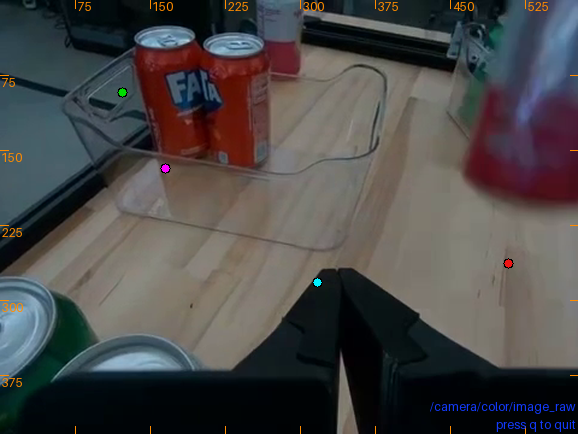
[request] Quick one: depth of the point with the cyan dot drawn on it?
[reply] That's 9.5 centimeters.
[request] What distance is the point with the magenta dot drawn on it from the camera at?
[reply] Its depth is about 31.1 centimeters.
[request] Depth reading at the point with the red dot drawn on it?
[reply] Its depth is about 33.9 centimeters.
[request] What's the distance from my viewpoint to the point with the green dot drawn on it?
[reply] About 37.8 centimeters.
